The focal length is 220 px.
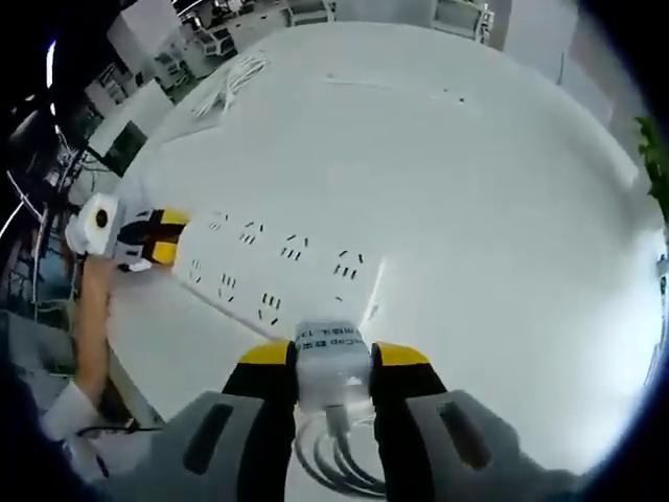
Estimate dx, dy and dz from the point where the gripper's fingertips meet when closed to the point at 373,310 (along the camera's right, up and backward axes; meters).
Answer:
(0.022, 0.005, -0.047)

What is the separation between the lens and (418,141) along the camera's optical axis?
0.227 metres

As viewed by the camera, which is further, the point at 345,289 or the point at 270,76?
the point at 270,76

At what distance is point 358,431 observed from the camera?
0.462 ft

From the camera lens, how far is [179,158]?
30.2 centimetres

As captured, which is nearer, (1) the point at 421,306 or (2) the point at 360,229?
(1) the point at 421,306

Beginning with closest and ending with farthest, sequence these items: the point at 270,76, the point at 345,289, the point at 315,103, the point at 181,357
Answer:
the point at 345,289 < the point at 181,357 < the point at 315,103 < the point at 270,76

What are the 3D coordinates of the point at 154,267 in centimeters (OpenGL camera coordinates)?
(-24.7, -2.5, -23.0)

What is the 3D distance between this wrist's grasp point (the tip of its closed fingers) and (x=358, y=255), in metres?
0.065

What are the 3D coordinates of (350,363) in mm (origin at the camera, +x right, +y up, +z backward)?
(8, -51, -89)

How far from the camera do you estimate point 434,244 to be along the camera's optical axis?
184 mm

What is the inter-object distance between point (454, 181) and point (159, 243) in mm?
341

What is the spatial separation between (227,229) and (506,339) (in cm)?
28.4

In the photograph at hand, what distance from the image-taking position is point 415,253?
0.605 ft

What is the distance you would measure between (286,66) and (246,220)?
1.367 feet

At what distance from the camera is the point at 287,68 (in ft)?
1.170

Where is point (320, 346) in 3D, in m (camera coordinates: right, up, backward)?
(-0.006, -0.047, -0.099)

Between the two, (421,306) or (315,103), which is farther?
(315,103)

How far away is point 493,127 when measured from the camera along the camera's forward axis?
0.733ft

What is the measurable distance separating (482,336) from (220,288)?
0.774ft

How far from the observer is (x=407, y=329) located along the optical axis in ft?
0.540

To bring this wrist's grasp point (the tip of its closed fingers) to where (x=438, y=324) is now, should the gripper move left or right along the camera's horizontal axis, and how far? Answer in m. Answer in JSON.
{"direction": "right", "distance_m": 0.076}

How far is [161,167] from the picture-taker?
12.15 inches

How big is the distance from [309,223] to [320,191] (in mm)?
37

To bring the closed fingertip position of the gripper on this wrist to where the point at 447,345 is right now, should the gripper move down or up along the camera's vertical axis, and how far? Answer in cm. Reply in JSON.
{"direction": "down", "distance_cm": 2.5}

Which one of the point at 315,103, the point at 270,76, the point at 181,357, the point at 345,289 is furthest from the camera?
the point at 270,76

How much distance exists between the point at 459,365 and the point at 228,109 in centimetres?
51.0
